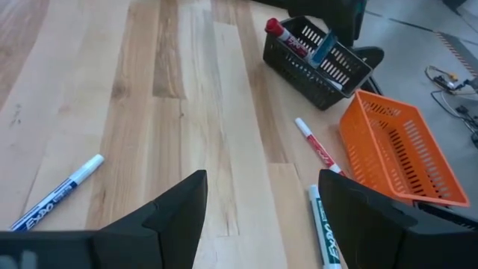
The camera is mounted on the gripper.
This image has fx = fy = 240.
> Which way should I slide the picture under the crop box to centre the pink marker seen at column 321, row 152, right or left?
left
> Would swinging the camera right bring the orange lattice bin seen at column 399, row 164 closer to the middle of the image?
yes
